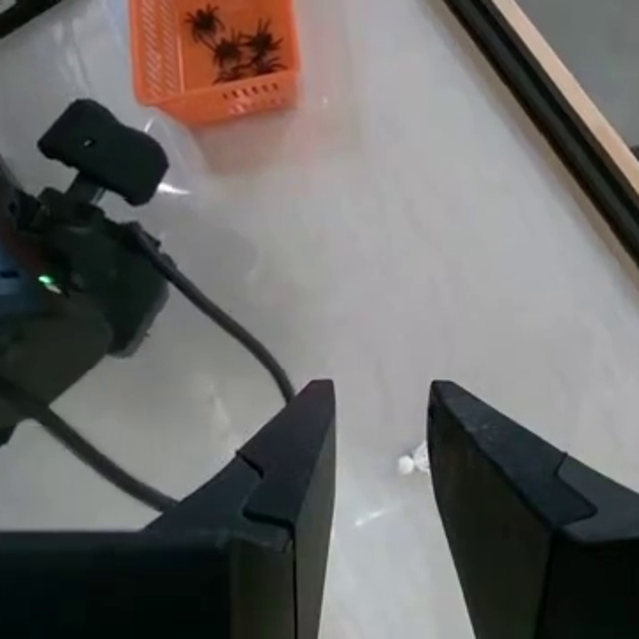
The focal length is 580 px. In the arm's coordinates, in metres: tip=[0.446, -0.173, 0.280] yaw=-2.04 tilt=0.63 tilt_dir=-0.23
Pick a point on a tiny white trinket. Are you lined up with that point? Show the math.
Tiny white trinket: pixel (407, 465)
Spot straight below the gripper: (428, 454)
Error right in the image ≈ -0.013 m
Error up in the image ≈ -0.007 m
Image right, in the arm's axes = (cos(yaw), sin(yaw)) = (cos(-2.04), sin(-2.04)) = (-0.452, -0.892)
Image up, in the arm's axes = (-sin(yaw), cos(yaw)) = (0.892, -0.452)
Move = error right × image right + error up × image up = -0.013 × (-0.452, -0.892) + (-0.007) × (0.892, -0.452) = (0.000, 0.015) m
New position = tip + move = (0.446, -0.173) + (0.000, 0.015) = (0.446, -0.158) m
Distance to move = √(0.000² + 0.015²) = 0.015 m
Lined up (within 0.02 m)? 0.015 < 0.02, so yes
